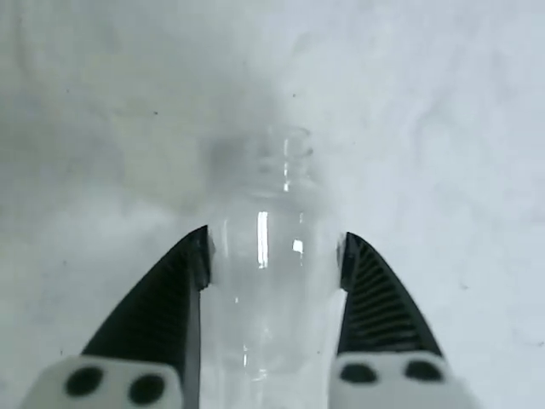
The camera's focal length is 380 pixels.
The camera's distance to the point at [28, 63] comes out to 0.116 m.
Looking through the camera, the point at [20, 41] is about 0.114 m away.
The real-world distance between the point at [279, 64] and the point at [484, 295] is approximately 0.113 m.
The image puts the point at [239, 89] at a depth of 0.120 m.
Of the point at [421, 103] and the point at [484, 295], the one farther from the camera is the point at [484, 295].
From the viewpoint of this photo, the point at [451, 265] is 0.141 m away.
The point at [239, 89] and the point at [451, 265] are 0.098 m apart.
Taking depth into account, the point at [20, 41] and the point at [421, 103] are 0.124 m apart.
